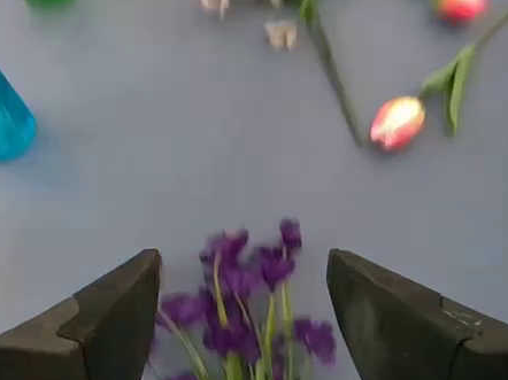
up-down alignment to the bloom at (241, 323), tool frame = down 0.104 m
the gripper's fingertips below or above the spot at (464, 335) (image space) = above
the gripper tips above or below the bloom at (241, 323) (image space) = above
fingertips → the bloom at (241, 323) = 0.149 m
